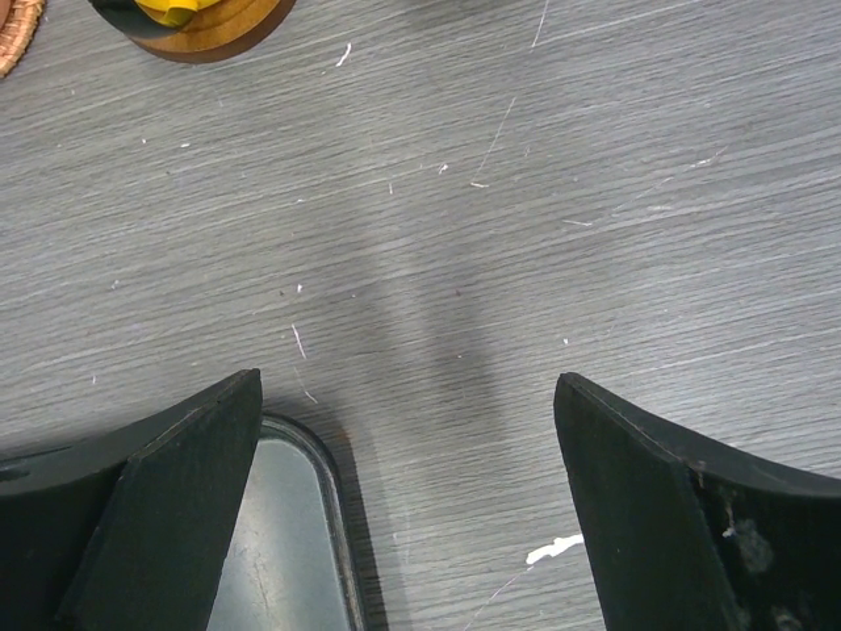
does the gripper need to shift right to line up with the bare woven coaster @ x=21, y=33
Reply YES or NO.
NO
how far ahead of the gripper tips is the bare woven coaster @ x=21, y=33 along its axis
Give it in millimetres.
188 mm
